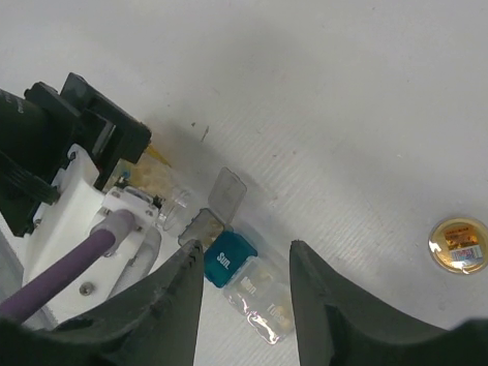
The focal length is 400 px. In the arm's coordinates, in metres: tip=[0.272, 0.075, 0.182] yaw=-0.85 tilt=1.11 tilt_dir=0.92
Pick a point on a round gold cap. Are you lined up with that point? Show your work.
Round gold cap: pixel (461, 244)
Going straight down, the gripper lands at: (331, 263)
Error right in the image ≈ 0.087 m
Error up in the image ≈ 0.010 m
Image right, in the arm's axes = (cos(yaw), sin(yaw)) = (cos(-0.85), sin(-0.85)) = (0.660, -0.751)
Image up, in the arm's axes = (-sin(yaw), cos(yaw)) = (0.751, 0.660)
Move = error right · image right + error up · image up = 0.087 · (0.660, -0.751) + 0.010 · (0.751, 0.660) = (0.065, -0.059) m
New position = tip + move = (0.272, 0.075) + (0.065, -0.059) = (0.337, 0.016) m
Distance to move = √(0.065² + (-0.059)²) = 0.088 m
Lined up (within 0.02 m)? 0.088 ≥ 0.02, so no
